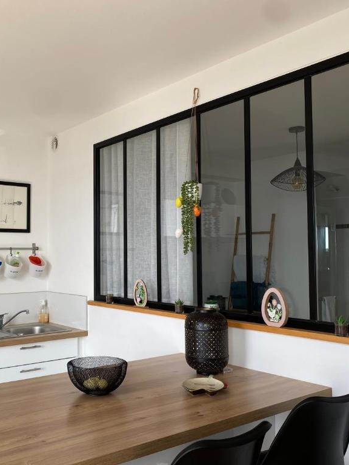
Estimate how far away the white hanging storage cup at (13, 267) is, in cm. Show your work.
Endpoints: (13, 254), (13, 278)
Physical span ≈ 20.8 cm
Span in the image = 278 − 254 = 24 px
Focal length ≈ 470 px
Distance from the camera = focal length × physical span / span in the image = 470 × 20.8 / 24 = 407.3 cm
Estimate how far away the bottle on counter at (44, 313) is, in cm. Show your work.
Endpoints: (43, 299), (43, 323)
Physical span ≈ 21.3 cm
Span in the image = 323 − 299 = 24 px
Distance from the camera = focal length × physical span / span in the image = 470 × 21.3 / 24 = 417.1 cm
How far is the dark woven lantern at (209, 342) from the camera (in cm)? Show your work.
Endpoints: (204, 308), (206, 375)
Physical span ≈ 32.1 cm
Span in the image = √((206 − 204)² + (375 − 308)²) = 67 px
Distance from the camera = focal length × physical span / span in the image = 470 × 32.1 / 67 = 225.2 cm
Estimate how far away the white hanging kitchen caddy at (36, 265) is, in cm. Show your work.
Endpoints: (36, 254), (36, 277)
Physical span ≈ 20.1 cm
Span in the image = 277 − 254 = 23 px
Distance from the camera = focal length × physical span / span in the image = 470 × 20.1 / 23 = 410.7 cm
